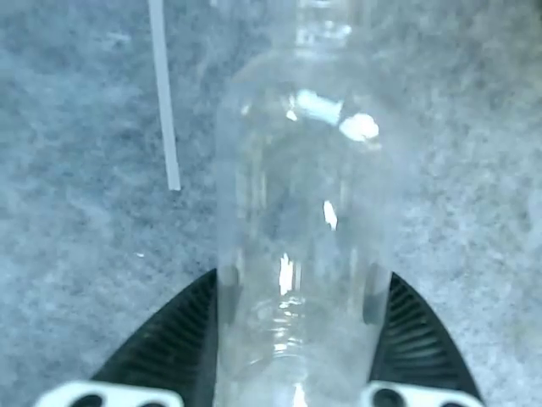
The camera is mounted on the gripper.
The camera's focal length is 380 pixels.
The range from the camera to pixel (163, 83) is 4 inches.
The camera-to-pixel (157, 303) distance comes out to 5 inches.
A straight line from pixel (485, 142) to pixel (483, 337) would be 3 inches long.
